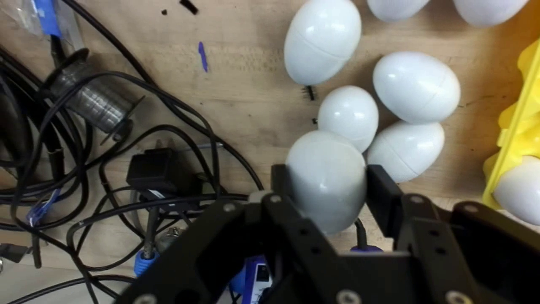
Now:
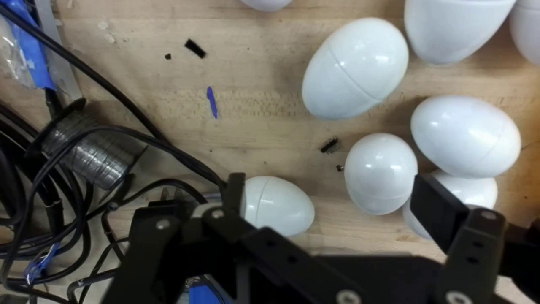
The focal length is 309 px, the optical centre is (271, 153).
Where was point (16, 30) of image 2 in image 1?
out of view
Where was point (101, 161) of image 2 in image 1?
[102, 106]
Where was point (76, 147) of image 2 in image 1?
[81, 92]
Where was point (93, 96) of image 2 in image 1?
[95, 49]
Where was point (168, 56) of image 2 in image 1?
[164, 12]
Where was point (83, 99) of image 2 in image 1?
[86, 49]
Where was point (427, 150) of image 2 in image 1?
[385, 98]
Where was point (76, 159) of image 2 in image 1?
[81, 102]
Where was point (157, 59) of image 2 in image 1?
[154, 14]
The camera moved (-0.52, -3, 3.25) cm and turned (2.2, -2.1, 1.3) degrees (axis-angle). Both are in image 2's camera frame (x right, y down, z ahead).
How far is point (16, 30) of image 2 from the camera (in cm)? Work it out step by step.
Match in image 1: out of view, so can't triangulate
Depth by eye ≈ 18.5 cm
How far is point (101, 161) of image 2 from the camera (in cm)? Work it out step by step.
Match in image 1: (102, 106)
Lens distortion: small
Corrected for the turn = (102, 106) rotated by (-2.2, 2.1, -1.3) degrees = (116, 122)
Disparity in y = 122 − 161 = -39 px
Pixels from centre = 122 − 153 = -31 px
Depth = (focal length × move down − pixels from centre × move ahead) / disparity = (309 × (-3) − (-31) × 3.25) / (-39) = (-927 − (-100.75)) / (-39) = -826.25 / (-39) = 21.2 cm
